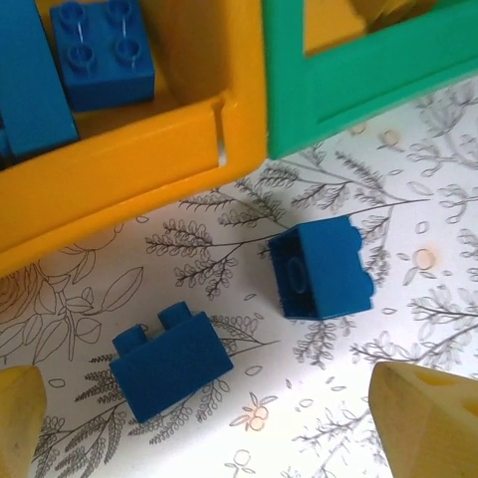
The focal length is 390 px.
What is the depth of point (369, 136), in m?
0.17
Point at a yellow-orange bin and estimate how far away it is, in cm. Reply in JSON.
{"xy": [142, 156], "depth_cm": 11.1}
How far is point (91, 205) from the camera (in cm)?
11.1
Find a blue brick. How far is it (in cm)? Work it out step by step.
Pixel: (108, 72)
Endpoints: (59, 59), (147, 44)
Size in pixels = √((147 − 59)² + (59 − 44)²) = 89 px
Physical size ≈ 3.1 cm
Depth = focal length × physical size / size in pixels = 390 × 3.1 / 89 = 13.6 cm
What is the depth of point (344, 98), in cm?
12.6
